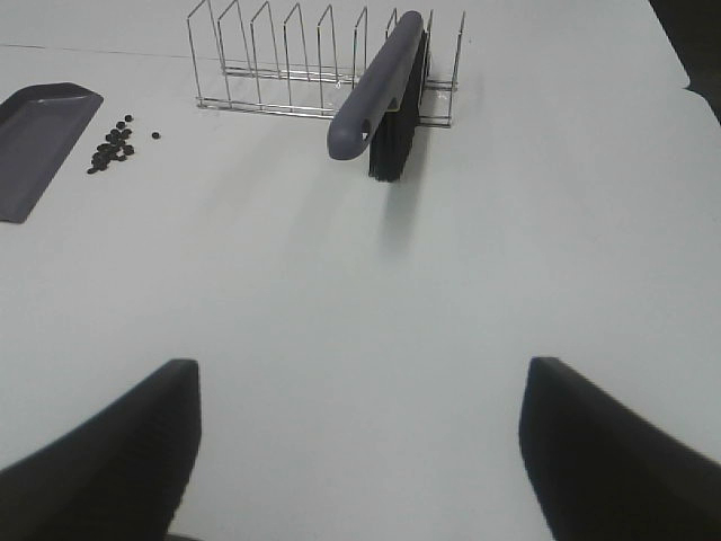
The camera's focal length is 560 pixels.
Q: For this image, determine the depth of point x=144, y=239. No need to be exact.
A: 50 centimetres.
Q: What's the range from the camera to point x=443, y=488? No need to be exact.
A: 35 centimetres.
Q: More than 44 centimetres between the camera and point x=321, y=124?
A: Yes.
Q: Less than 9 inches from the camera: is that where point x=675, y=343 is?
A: No.
